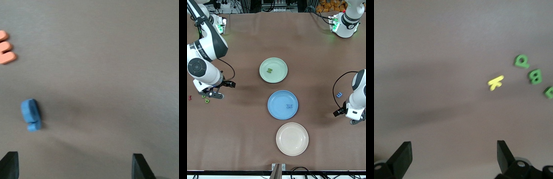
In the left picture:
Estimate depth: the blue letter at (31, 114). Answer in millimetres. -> 200mm.
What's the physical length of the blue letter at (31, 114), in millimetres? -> 33mm.
